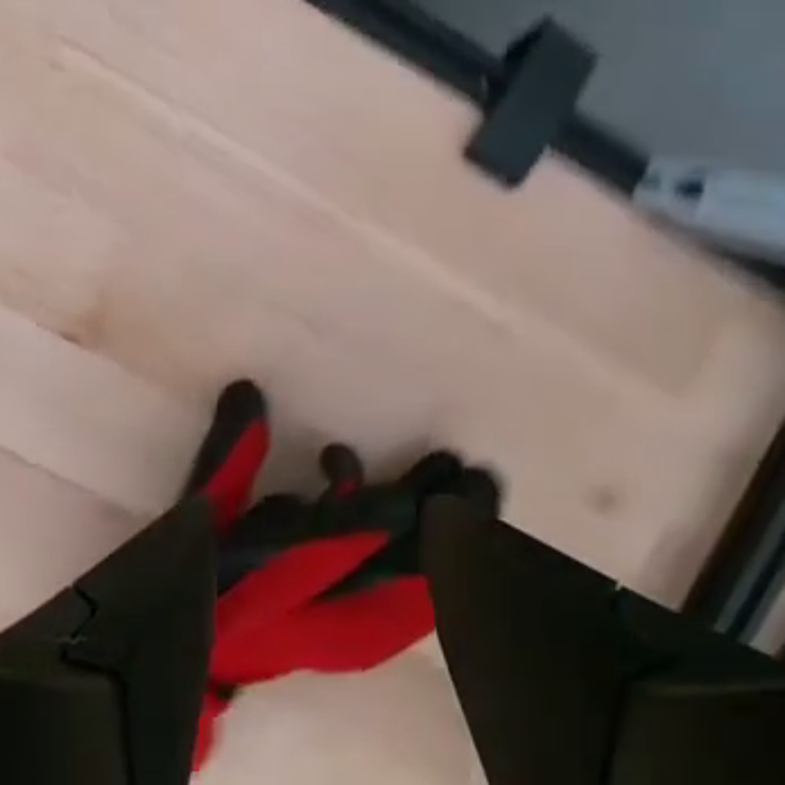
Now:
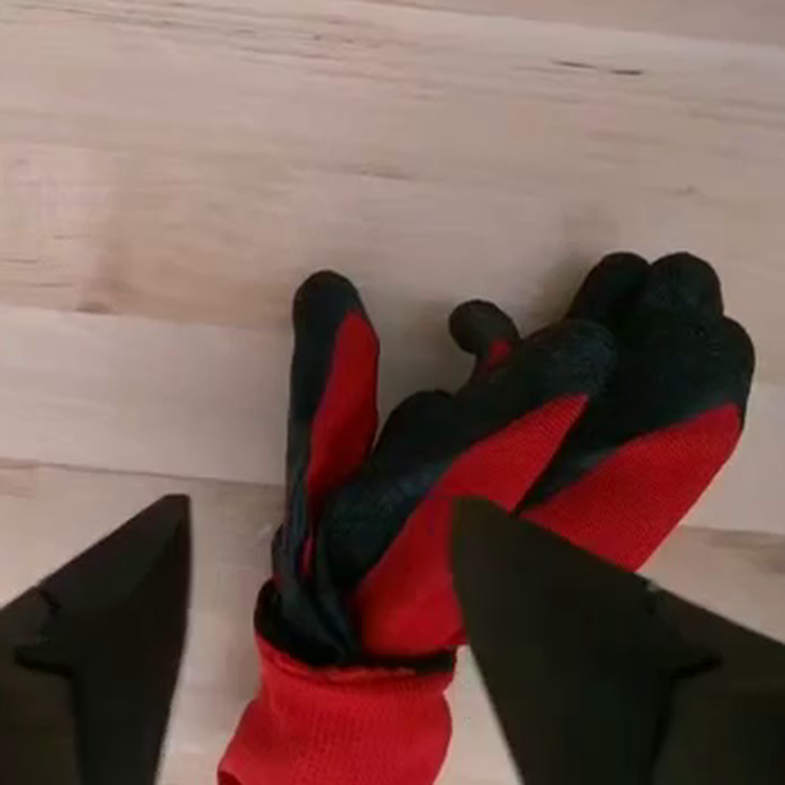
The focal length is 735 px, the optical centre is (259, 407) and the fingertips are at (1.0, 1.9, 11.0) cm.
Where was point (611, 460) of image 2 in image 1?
[391, 583]
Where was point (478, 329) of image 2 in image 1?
[339, 466]
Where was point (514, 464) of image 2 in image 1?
[328, 563]
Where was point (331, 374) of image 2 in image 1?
[228, 458]
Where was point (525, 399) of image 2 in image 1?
[352, 524]
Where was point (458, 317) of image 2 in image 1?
[328, 453]
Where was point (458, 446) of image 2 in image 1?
[294, 539]
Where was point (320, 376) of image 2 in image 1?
[219, 457]
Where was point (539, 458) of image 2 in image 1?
[346, 566]
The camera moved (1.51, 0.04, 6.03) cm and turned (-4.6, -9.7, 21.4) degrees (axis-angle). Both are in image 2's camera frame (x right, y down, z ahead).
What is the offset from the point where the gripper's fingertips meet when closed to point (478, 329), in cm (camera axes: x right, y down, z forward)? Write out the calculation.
Same point in image 1: (339, 466)
Lens distortion: small, but the shift is too small to rely on once the turn is undone
Depth ≈ 18.5 cm
Right of the camera = (x − centre x) × depth ÷ focal length = (478 − 259) × 18.5 ÷ 735 = 5.5 cm
Down from the camera = (y − centre y) × depth ÷ focal length = (329 − 407) × 18.5 ÷ 735 = -2.0 cm
Offset = (right, down, depth) − fingertips = (5.5, -2.0, 18.5) − (1.0, 1.9, 11.0) = (4.5, -3.9, 7.5) cm
Would the fingertips close on that exact spot? no
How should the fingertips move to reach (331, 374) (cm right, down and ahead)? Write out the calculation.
Same point in image 1: (228, 458)
Lens distortion: small
Without the rotation = (228, 458) rotated by (4.6, 9.7, -21.4) degrees = (360, 385)
Parallax in x = 360 − 331 = 29 px
Pixels from centre = 360 − 259 = 101 px
Depth = (focal length × move right − pixels from centre × move ahead) ÷ parallax = (735 × 1.51 − 101 × 6.03) ÷ 29 = (1109.85 − 609.03) ÷ 29 = 500.82 ÷ 29 = 17.3 cm
Right of the camera = (x − centre x) × depth ÷ focal length = (331 − 259) × 17.3 ÷ 735 = 1.7 cm
Down from the camera = (y − centre y) × depth ÷ focal length = (374 − 407) × 17.3 ÷ 735 = -0.8 cm
Offset = (right, down, depth) − fingertips = (1.7, -0.8, 17.3) − (1.0, 1.9, 11.0) = (0.7, -2.7, 6.3) cm
Would the fingertips close on that exact spot? no
